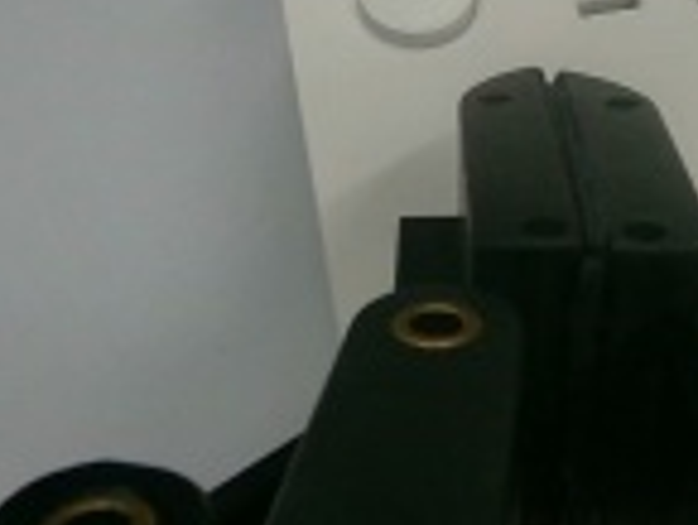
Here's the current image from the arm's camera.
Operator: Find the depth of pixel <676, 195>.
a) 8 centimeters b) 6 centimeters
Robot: a
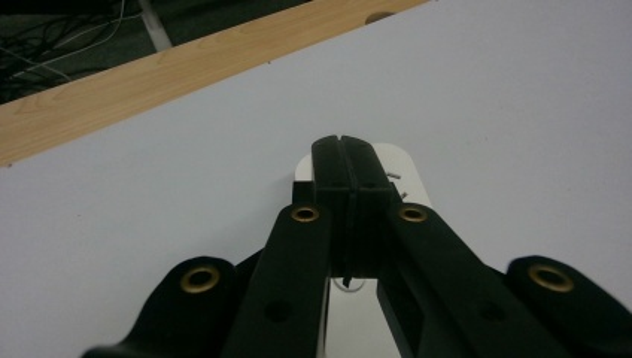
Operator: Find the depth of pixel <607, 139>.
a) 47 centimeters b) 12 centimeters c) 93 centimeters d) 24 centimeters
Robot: d
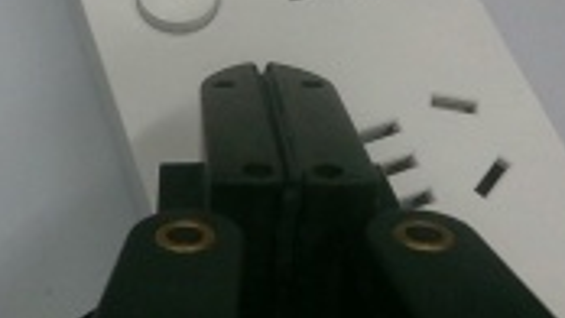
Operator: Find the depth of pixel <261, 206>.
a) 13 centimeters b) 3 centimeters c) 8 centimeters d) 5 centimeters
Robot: c
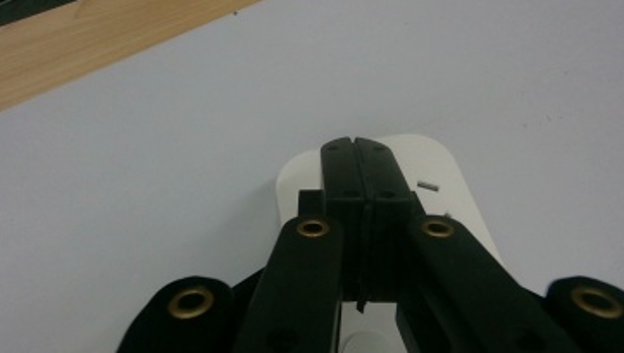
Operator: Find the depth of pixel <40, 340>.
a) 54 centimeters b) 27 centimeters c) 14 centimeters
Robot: c
